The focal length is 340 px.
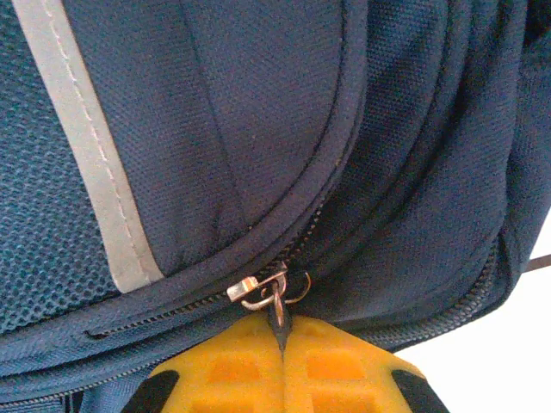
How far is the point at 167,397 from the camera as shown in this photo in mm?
56

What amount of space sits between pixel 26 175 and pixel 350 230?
2.95 inches

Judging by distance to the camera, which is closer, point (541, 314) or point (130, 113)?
point (130, 113)

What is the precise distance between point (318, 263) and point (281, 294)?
0.01 meters

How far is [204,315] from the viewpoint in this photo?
3.29 inches

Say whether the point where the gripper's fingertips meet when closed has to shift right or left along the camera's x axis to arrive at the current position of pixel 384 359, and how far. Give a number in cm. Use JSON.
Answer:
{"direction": "right", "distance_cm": 1.9}

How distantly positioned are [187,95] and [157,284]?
42mm

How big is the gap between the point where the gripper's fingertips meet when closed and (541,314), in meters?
0.09

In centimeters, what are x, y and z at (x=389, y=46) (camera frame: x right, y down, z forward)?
(2.6, -3.8, 7.8)

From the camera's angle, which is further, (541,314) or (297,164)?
(541,314)

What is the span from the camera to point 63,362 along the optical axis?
8.2 cm

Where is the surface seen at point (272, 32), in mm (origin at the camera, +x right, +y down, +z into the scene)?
(-1, -38, 71)

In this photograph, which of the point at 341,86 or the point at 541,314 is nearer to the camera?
the point at 341,86

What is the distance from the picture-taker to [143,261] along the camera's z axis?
7.7 centimetres

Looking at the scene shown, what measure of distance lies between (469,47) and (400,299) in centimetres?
6.5

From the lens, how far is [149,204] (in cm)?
7.4

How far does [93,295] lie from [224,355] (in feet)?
0.11

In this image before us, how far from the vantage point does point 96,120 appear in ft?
0.23

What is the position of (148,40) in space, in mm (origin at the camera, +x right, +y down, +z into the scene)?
(-26, -34, 69)

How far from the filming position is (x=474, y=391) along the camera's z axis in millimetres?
118

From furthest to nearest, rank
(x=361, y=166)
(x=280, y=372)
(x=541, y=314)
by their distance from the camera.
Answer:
(x=541, y=314)
(x=361, y=166)
(x=280, y=372)

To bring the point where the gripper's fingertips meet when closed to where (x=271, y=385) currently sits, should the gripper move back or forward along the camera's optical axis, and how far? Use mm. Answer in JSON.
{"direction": "back", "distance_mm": 34}

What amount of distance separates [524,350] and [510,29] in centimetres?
10.3

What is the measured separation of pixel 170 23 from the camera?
0.07 meters

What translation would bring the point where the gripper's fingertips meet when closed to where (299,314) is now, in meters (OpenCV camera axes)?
(0.004, -0.006, 0.000)

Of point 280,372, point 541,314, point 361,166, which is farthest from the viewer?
point 541,314

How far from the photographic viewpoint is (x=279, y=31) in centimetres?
7.1
